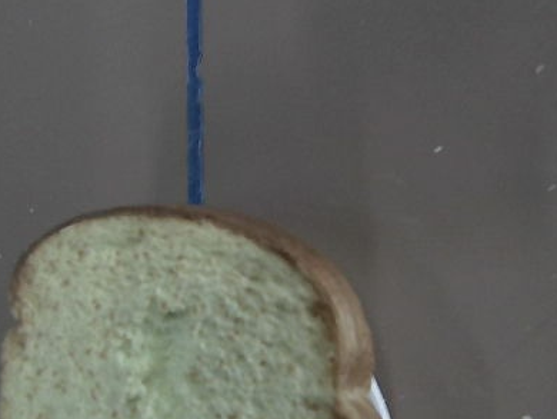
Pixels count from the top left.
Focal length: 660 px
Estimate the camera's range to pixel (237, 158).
Approximately 13.3 inches.
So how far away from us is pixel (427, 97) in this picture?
Approximately 11.5 inches.
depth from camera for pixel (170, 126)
Approximately 14.0 inches.
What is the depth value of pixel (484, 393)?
Approximately 11.3 inches.
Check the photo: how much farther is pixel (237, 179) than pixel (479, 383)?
Approximately 1.9 inches.
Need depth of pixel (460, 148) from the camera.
Approximately 11.3 inches.
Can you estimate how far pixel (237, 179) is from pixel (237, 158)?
Approximately 0.4 inches.
